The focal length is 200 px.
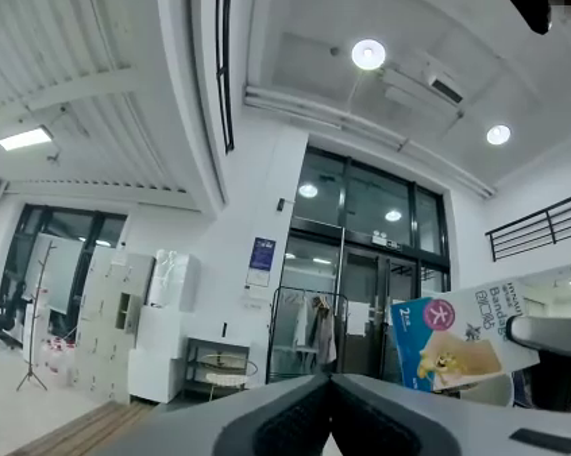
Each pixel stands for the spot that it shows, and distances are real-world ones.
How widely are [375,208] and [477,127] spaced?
3.25m

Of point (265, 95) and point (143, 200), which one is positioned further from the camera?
point (265, 95)

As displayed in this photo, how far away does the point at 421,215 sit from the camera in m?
3.96

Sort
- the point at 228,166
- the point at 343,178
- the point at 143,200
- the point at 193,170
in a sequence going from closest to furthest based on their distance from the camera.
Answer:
the point at 193,170 < the point at 143,200 < the point at 228,166 < the point at 343,178

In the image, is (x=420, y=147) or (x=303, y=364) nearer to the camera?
(x=303, y=364)

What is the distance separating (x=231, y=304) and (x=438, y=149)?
216.18 inches

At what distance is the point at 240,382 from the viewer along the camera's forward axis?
59.64 inches

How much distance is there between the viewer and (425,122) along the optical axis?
12.458 feet

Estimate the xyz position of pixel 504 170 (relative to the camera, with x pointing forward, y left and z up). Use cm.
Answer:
(346.2, -536.9, 187.3)

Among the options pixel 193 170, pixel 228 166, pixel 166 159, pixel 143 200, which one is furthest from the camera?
pixel 228 166

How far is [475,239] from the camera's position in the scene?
11.380 feet

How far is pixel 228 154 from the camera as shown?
3.42 m

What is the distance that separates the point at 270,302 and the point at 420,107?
4.45 m

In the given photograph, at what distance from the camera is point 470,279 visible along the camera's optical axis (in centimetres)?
300.5

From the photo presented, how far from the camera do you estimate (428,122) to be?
3769 millimetres

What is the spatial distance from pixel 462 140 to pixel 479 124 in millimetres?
587

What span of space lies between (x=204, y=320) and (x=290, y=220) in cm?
179.8

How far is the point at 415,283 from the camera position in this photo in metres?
3.14

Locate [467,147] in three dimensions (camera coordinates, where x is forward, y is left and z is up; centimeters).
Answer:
(381.1, -429.6, 228.2)

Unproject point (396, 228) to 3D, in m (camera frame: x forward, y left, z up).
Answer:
(3.691, -2.178, 0.058)

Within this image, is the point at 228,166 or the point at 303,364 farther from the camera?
the point at 228,166

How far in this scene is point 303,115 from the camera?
3.69 m

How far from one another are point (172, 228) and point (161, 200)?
474 mm
